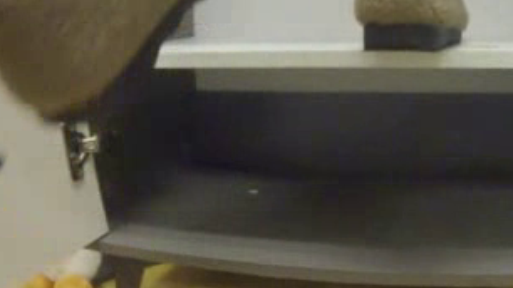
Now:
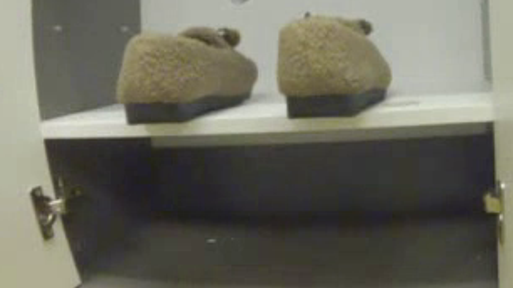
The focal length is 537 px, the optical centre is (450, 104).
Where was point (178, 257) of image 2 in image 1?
[217, 207]
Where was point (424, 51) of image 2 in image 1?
[497, 0]
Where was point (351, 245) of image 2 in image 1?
[406, 202]
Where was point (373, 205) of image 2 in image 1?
[428, 163]
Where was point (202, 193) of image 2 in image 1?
[246, 143]
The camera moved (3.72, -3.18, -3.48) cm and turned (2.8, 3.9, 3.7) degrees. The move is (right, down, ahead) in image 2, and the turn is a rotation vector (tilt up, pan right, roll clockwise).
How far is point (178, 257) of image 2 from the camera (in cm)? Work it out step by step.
Match in image 1: (217, 207)
Lens distortion: too large to triangulate
Estimated depth ≈ 53.8 cm
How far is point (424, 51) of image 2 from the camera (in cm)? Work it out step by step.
Match in image 1: (497, 0)
Lens distortion: too large to triangulate
Estimated depth ≈ 70.5 cm
